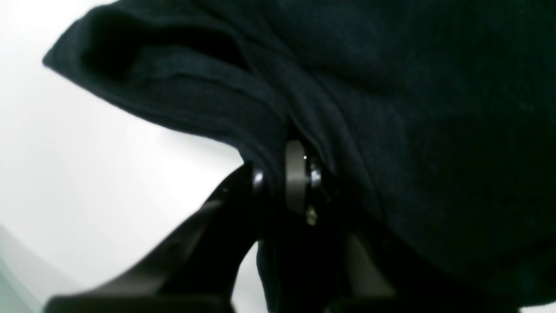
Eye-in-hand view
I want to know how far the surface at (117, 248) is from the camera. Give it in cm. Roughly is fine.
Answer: 22
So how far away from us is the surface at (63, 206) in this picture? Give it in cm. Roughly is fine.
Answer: 24
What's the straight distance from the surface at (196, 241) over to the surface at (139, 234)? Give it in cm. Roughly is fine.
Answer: 17
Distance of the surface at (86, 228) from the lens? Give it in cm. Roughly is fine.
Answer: 23
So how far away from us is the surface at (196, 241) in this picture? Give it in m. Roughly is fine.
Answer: 0.06
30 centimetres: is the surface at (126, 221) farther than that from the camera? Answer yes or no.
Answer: no
